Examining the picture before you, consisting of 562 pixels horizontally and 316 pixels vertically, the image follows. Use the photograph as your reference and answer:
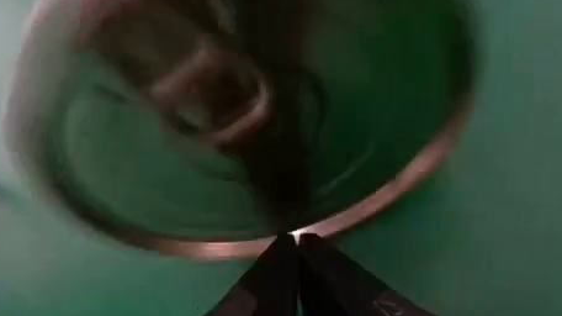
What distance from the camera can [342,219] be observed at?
0.116 m

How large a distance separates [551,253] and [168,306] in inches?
4.19

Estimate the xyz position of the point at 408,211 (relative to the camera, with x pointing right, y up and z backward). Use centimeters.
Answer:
(3.5, -1.5, -11.2)

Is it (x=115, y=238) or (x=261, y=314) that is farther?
(x=115, y=238)

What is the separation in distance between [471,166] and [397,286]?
3.9 centimetres

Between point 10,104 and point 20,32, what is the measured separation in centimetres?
6.3

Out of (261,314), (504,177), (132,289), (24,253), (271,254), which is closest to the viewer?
(261,314)

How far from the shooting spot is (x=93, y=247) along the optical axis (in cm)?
14.4

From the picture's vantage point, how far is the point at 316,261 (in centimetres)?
8.5

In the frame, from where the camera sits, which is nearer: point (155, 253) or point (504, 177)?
point (504, 177)

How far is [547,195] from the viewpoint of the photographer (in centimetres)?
10.4

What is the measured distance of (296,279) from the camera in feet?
0.260

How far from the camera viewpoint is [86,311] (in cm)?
13.1

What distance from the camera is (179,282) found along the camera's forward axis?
0.411 ft

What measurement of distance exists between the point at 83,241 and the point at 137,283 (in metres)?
0.033

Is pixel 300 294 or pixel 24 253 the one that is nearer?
pixel 300 294

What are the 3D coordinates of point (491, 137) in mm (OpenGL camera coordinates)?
(59, 6, -115)

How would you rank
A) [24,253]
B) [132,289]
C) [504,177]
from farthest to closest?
1. [24,253]
2. [132,289]
3. [504,177]

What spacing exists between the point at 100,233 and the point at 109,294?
0.023 meters

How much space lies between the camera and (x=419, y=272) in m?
0.104

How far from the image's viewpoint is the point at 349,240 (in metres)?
0.115

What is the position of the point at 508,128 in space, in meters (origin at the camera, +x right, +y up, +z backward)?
(0.064, 0.008, -0.115)
